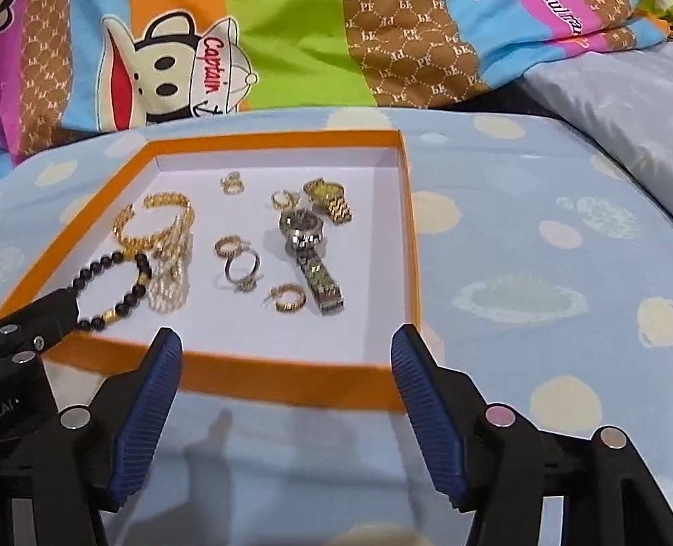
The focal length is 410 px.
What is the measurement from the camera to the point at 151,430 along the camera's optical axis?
8.3cm

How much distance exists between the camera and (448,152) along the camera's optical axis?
328mm

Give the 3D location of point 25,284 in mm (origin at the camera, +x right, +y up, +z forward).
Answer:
(-167, -10, 179)

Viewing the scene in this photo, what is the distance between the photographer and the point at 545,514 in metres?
0.121

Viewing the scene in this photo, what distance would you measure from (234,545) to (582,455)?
0.116m

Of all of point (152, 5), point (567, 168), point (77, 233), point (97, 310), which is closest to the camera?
point (97, 310)

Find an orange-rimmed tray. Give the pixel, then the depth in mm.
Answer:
(285, 379), 155 mm

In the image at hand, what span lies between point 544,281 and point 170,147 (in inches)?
11.76

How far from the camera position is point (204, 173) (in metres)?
0.321

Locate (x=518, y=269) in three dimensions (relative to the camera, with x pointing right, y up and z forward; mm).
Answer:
(103, 0, 219)

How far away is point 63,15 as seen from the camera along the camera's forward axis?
1.366 ft

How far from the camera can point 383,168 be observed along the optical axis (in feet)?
1.008

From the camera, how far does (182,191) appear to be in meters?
0.301

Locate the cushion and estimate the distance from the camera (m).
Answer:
[585, 286], 0.205 m

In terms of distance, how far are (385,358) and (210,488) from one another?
92mm

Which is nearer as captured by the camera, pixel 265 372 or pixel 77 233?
pixel 265 372

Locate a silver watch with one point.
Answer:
[311, 252]

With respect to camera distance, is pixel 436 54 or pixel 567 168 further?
pixel 436 54

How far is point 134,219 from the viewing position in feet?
0.901

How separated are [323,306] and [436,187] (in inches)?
5.47
